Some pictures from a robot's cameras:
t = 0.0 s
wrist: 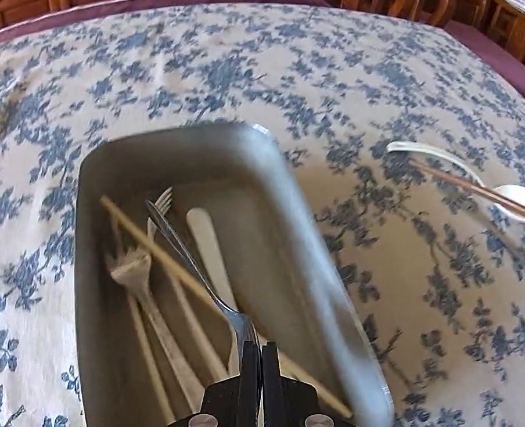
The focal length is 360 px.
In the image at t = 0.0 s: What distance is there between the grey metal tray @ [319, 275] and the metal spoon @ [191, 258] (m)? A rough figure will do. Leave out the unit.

0.08

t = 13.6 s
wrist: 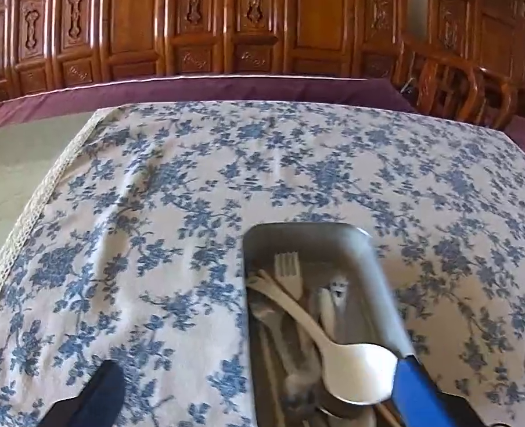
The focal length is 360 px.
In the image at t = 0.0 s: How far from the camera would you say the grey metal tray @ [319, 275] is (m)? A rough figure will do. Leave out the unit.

0.18

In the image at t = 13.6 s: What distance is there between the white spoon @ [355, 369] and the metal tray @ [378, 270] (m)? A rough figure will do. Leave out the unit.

0.09

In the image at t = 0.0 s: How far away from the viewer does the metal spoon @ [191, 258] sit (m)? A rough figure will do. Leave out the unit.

0.21

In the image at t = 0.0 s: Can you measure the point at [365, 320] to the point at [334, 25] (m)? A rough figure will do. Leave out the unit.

0.52

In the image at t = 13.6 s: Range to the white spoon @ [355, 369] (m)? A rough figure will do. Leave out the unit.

0.25

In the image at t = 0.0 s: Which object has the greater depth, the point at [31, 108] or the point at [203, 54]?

point at [203, 54]

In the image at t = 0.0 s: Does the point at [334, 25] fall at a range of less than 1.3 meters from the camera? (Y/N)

Y

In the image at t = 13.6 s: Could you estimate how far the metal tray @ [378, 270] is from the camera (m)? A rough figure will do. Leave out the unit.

0.30

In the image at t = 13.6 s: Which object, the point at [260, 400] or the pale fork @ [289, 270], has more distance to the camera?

pale fork @ [289, 270]

